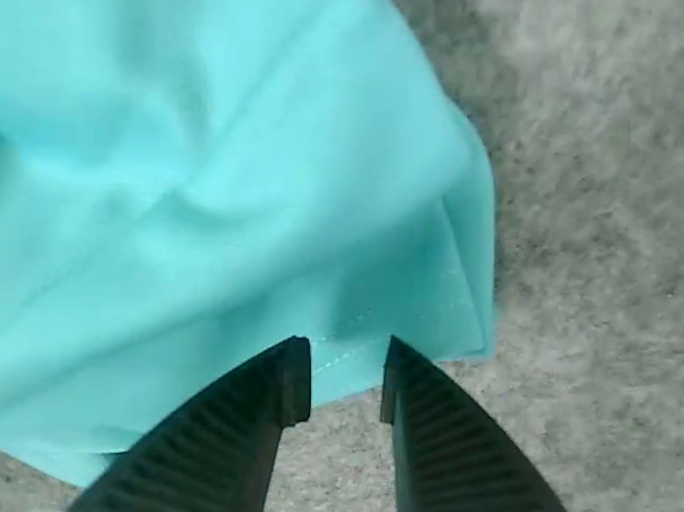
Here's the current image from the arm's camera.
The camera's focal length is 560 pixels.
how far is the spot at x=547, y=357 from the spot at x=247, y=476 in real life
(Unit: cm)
8.8 cm
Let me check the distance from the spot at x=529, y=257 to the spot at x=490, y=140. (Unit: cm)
3.0 cm
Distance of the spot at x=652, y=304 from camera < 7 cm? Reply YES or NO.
NO
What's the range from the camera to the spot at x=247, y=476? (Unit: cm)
8.9 cm
